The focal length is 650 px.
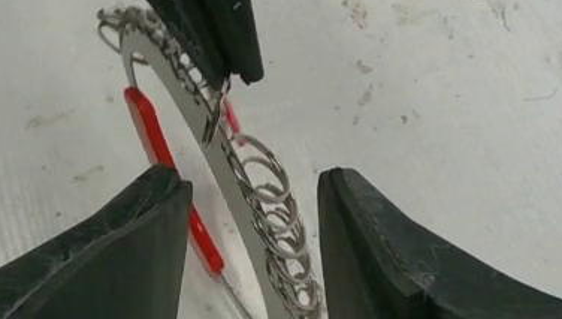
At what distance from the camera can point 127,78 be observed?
306 millimetres

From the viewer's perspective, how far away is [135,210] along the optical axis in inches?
4.39

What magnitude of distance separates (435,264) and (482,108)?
237 millimetres

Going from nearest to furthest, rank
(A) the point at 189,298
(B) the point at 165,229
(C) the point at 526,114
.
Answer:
(B) the point at 165,229
(A) the point at 189,298
(C) the point at 526,114

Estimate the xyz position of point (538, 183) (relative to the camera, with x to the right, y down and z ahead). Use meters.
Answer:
(0.115, 0.010, 0.295)

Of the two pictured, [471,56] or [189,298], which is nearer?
[189,298]

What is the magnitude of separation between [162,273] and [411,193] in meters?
0.187

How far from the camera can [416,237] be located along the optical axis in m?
0.100

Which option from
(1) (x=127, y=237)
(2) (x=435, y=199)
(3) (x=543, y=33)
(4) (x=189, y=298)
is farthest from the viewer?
(3) (x=543, y=33)

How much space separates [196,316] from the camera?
264 millimetres

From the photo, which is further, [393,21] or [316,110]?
[393,21]

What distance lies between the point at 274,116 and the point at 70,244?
0.694ft

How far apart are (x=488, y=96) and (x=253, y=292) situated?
14.6cm

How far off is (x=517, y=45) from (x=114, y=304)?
0.291 meters

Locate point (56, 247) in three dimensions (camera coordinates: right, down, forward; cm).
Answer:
(-3.3, 1.3, 9.5)

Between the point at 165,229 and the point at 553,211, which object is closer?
the point at 165,229

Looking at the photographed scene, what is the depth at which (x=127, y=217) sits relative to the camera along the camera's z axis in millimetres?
108

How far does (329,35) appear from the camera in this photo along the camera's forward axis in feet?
1.062

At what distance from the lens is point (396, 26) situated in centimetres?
32.8

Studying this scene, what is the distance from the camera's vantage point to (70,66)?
1.014 feet

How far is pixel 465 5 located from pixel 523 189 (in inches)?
4.06

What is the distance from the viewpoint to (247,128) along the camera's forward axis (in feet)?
0.983

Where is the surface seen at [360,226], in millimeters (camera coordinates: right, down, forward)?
(12, 10, 104)
